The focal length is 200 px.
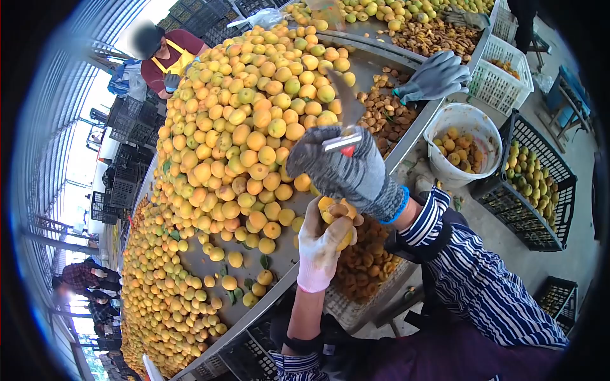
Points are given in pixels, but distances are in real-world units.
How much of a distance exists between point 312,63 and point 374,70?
0.598 ft

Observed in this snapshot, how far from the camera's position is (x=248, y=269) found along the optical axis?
0.516m

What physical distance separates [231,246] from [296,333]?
37.0 centimetres

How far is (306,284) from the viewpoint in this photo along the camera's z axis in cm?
26.2

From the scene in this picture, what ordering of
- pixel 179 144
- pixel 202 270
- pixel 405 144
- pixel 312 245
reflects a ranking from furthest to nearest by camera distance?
pixel 202 270 → pixel 179 144 → pixel 405 144 → pixel 312 245

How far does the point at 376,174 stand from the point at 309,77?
1.484 feet

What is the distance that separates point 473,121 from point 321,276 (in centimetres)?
73.8

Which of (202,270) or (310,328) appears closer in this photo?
(310,328)

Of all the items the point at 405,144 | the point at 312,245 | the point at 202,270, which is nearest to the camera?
the point at 312,245

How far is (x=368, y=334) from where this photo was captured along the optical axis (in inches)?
26.76

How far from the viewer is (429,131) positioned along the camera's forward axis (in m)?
0.536

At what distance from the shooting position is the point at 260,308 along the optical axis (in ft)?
1.364

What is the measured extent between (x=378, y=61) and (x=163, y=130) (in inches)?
28.07

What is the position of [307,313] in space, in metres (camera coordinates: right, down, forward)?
(-0.005, 0.186, 0.272)

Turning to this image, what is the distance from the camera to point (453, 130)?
58.1 cm

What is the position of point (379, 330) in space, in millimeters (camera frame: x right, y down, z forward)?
(292, 566, 644)

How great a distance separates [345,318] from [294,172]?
1.922ft

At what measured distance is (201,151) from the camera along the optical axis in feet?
1.607

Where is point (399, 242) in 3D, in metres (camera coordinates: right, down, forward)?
(0.129, 0.067, 0.257)

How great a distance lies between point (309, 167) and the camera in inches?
6.31

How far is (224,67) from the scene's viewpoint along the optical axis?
1.486 ft
